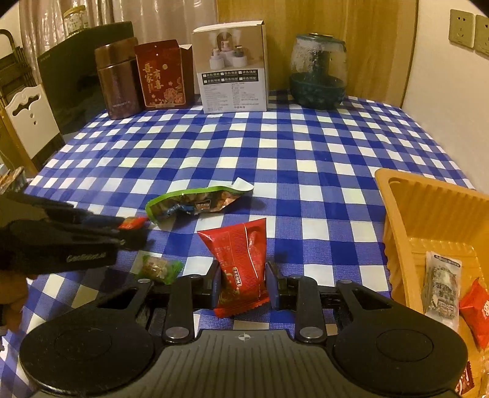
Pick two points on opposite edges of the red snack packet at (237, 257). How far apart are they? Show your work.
Actual size ≈ 5.5 cm
Opposite edges: (231, 225), (248, 309)
Apparent size = √((248 - 231)² + (309 - 225)²) = 86 px
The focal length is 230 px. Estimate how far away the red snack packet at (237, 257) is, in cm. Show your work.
Distance from the camera = focal length · actual size / apparent size = 230 · 5.5 / 86 = 14.7 cm
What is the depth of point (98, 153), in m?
0.356
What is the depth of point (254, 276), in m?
0.134
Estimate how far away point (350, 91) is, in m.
0.492
